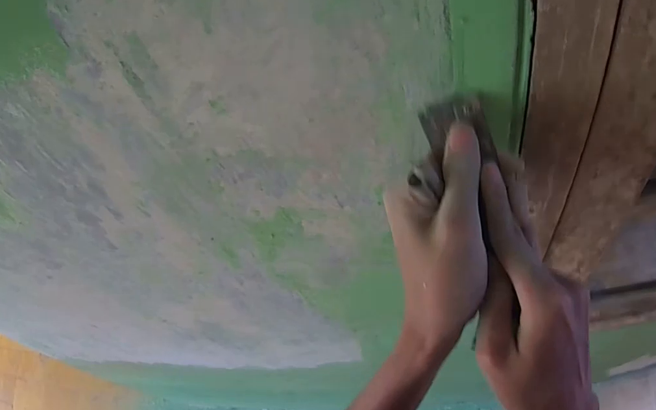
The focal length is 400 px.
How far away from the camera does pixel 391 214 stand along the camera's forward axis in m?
0.232

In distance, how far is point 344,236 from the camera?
0.341 meters

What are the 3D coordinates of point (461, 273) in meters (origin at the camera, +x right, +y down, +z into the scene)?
(0.071, 0.036, 0.202)

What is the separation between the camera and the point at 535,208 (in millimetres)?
295

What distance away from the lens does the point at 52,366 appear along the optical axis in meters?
1.749

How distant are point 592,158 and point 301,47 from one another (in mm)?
216

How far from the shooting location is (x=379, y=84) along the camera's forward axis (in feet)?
0.699

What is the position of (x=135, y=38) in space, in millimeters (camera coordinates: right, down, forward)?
(-106, -91, 185)

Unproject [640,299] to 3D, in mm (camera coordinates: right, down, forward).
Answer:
(509, 144, 492)

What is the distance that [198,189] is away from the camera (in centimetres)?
29.4

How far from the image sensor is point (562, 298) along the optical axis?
0.183 m

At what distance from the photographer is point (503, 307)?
0.670ft

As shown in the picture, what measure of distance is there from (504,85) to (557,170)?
0.096 metres

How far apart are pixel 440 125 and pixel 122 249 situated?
329mm

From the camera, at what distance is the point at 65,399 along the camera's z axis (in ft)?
5.337
